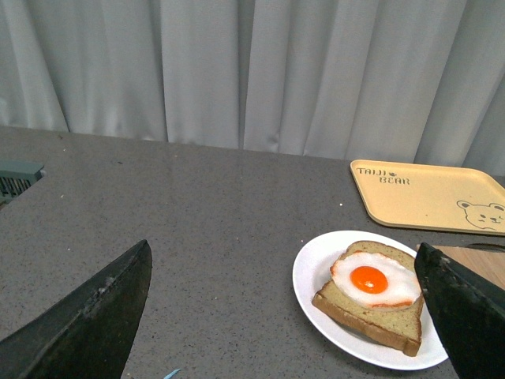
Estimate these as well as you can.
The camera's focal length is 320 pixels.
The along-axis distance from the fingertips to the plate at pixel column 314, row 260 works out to 250 mm.
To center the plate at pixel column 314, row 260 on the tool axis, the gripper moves 76 mm to the right and 227 mm down.
